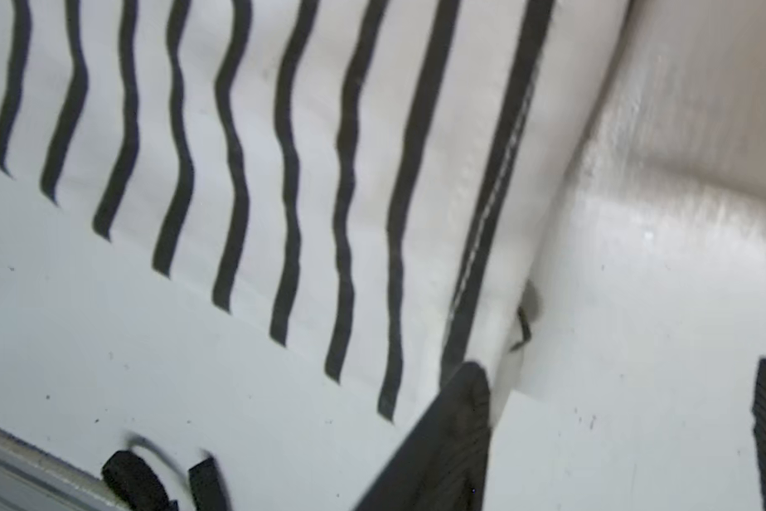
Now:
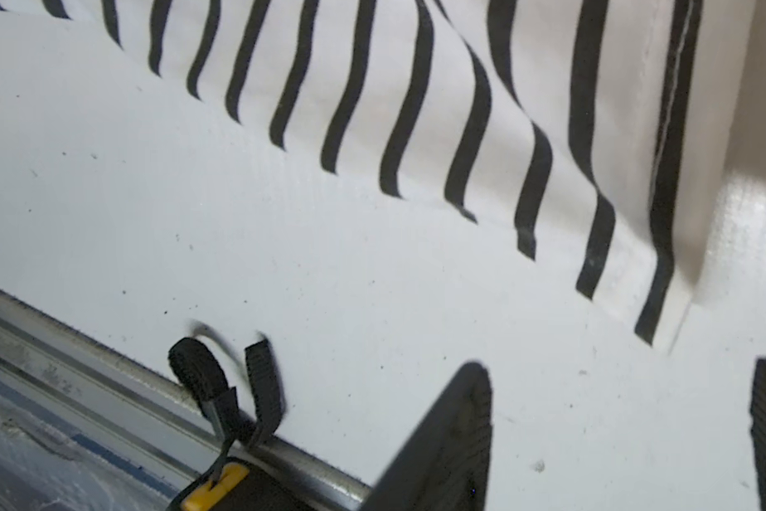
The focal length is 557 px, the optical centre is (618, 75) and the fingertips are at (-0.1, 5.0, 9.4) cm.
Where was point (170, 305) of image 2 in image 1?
[102, 415]
